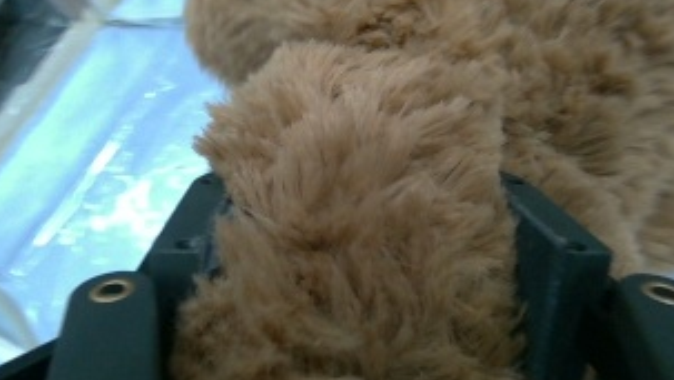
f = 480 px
Given 5 cm, is the point at (x=281, y=372) nearer the camera than that?
(a) No
(b) Yes
(a) No
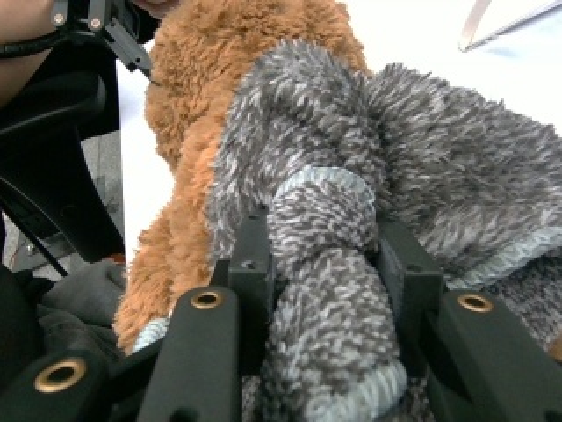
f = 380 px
Given 20 cm, is the point at (x=550, y=78) nearer the camera than that?
(a) No
(b) Yes
(a) No
